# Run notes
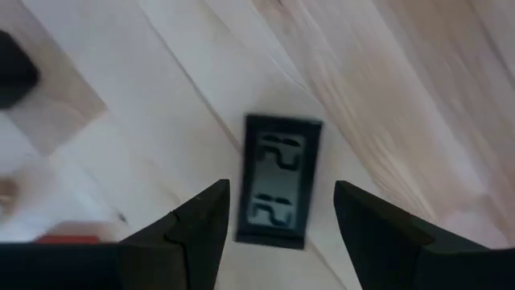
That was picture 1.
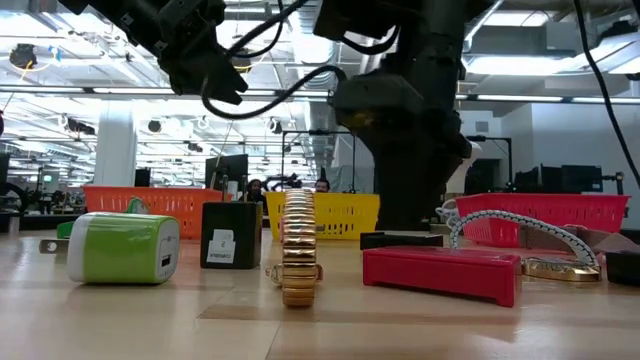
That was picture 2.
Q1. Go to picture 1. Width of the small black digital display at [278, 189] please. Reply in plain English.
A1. Maybe 1.3 inches.

